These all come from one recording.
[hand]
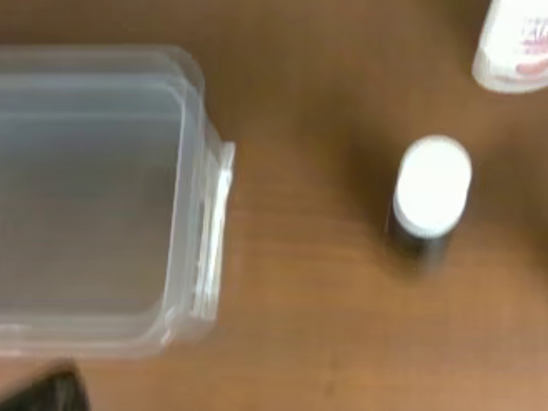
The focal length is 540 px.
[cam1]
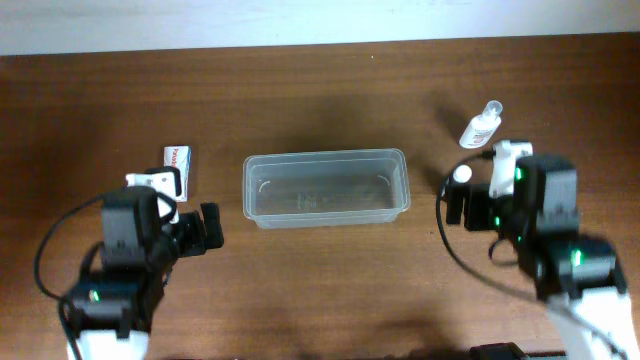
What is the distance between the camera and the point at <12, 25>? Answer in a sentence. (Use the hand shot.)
It's about 422 mm away.
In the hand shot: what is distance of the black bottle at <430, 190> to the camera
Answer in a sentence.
The depth is 218 mm.
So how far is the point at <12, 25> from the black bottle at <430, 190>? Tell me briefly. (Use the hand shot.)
350 mm or so.
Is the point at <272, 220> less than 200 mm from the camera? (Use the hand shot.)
No.
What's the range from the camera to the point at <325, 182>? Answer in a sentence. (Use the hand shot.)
That's 345 mm.
